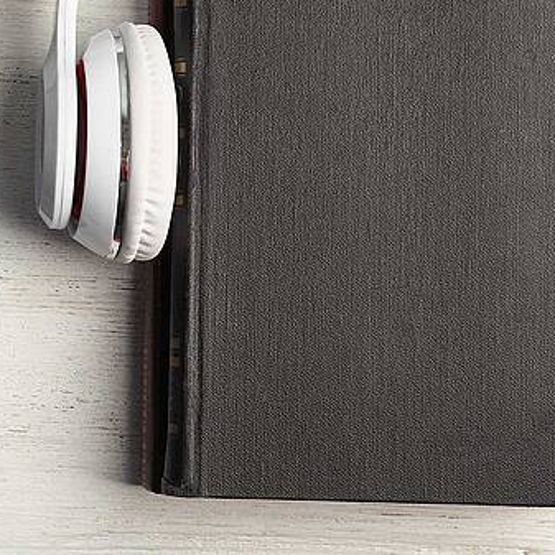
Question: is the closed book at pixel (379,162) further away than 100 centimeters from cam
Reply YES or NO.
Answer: NO

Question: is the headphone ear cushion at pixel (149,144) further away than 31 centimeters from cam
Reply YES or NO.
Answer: YES

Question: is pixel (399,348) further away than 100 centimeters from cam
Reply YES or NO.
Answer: NO

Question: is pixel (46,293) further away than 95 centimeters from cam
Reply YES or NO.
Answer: NO

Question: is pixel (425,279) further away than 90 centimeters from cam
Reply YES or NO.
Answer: NO

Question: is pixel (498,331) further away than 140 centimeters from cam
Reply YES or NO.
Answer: NO

